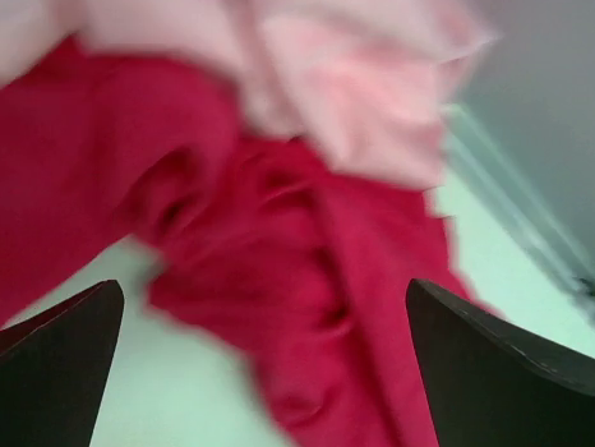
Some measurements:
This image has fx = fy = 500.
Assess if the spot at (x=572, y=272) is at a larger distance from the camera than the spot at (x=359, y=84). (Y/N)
Y

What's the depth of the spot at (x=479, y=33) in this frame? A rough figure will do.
249 millimetres

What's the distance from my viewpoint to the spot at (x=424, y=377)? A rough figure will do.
140 millimetres

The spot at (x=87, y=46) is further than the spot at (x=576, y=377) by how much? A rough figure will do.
105 millimetres

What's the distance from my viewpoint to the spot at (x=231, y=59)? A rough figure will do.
197 millimetres

